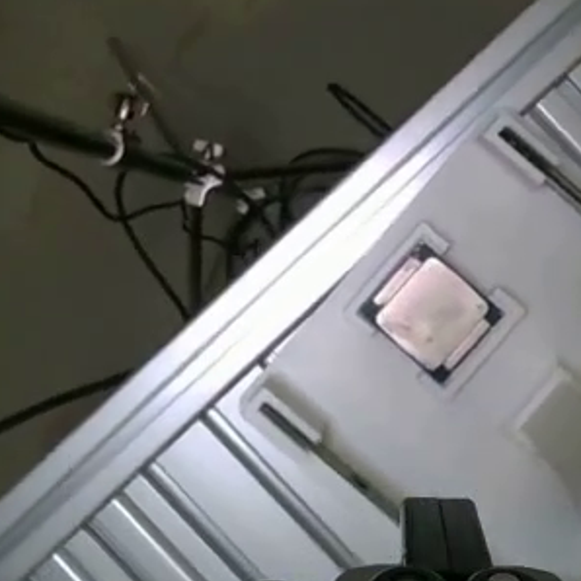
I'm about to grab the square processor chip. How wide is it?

50 mm

